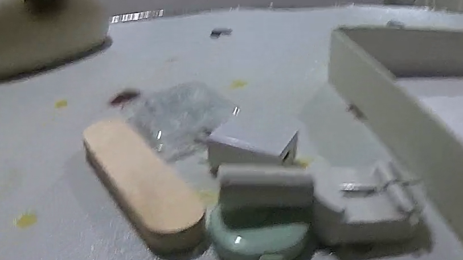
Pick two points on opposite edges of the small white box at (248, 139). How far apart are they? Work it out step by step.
Actual span ≈ 5.7 cm
Edge pixels: (206, 143), (297, 135)
Apparent span = √((297 - 206)² + (143 - 135)²) = 91 px
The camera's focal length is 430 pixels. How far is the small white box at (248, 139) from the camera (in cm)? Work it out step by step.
Distance = focal length · actual span / apparent span = 430 · 5.7 / 91 = 26.9 cm
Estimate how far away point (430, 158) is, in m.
0.248
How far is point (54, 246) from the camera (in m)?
0.208
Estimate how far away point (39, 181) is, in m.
0.254
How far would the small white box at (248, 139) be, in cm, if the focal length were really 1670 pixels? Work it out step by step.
Distance = focal length · actual span / apparent span = 1670 · 5.7 / 91 = 104.6 cm
